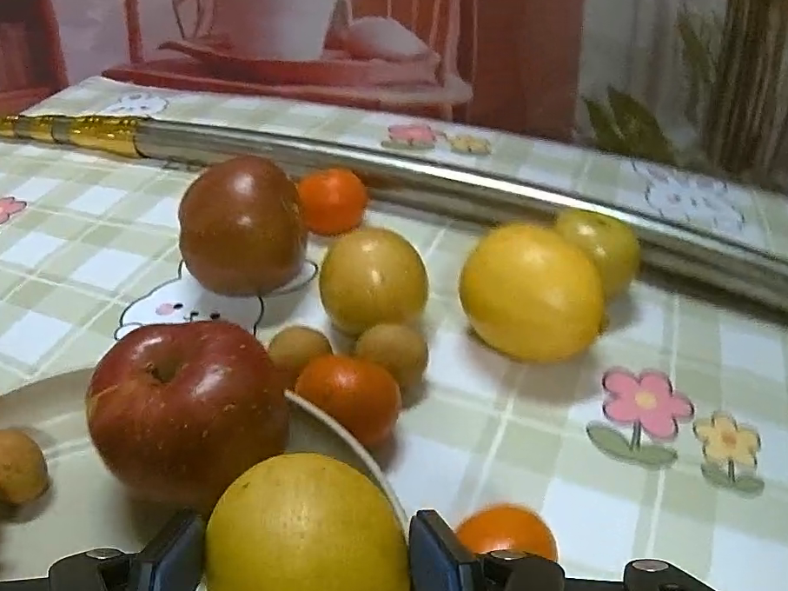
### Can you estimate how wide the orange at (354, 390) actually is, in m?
0.024m

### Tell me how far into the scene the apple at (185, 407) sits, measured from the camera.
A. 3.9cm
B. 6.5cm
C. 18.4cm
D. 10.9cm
C

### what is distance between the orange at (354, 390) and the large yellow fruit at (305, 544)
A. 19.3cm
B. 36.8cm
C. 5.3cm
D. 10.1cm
D

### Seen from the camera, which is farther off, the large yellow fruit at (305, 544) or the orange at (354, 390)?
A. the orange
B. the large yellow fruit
A

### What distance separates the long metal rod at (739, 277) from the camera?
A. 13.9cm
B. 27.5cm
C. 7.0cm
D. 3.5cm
B

